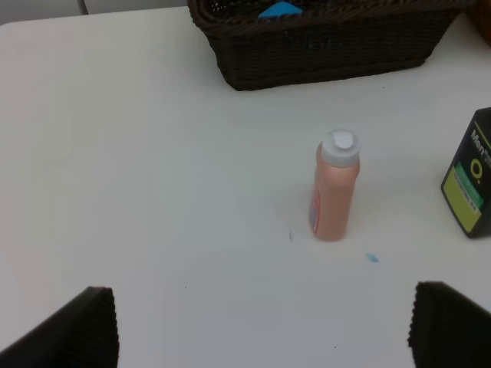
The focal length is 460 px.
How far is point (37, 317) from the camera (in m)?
0.385
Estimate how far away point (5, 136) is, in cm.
53.0
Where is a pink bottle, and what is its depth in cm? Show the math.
Location: (337, 188)
Edge pixels: (314, 182), (354, 187)
Apparent size = √((354 - 314)² + (187 - 182)²) = 40 px
Physical size ≈ 3.2 cm
Distance = focal length × physical size / apparent size = 460 × 3.2 / 40 = 36.8 cm
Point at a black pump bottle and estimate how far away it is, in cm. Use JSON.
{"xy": [472, 185], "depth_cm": 38.8}
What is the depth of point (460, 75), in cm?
56.5
